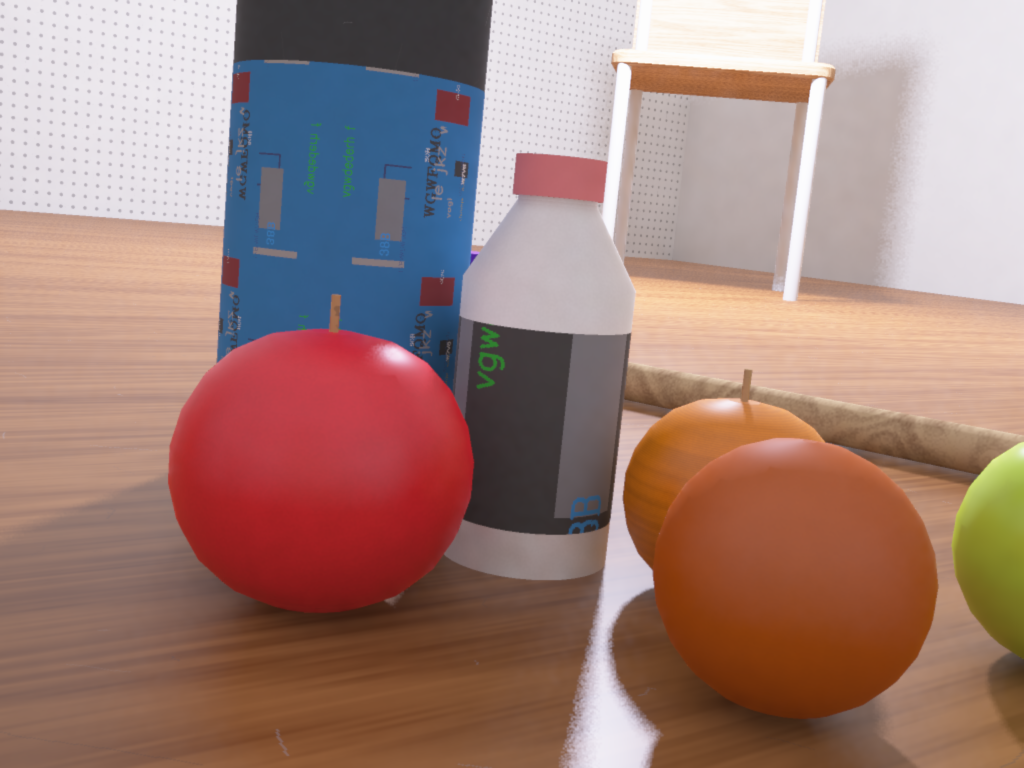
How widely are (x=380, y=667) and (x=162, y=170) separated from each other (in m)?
3.16

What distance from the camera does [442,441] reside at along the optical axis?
11.22 inches

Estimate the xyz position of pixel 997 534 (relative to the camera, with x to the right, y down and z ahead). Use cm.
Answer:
(13.1, 4.1, 29.5)

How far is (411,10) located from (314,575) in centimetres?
18.2

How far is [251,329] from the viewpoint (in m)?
0.36

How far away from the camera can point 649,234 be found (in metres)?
4.31

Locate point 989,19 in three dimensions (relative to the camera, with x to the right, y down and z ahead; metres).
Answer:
(1.435, -1.095, 3.279)

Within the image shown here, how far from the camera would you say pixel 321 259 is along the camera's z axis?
35.2cm

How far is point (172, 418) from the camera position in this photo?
0.53 m

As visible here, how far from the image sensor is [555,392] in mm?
338

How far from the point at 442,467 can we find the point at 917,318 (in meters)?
1.86

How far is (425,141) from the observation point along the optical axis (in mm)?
356

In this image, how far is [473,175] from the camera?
382 millimetres

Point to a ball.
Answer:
(795, 578)

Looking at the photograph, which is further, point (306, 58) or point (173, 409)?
point (173, 409)

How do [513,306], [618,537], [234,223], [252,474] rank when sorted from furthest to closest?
[618,537] > [234,223] > [513,306] > [252,474]

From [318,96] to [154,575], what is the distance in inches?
6.11

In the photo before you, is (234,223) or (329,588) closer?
(329,588)
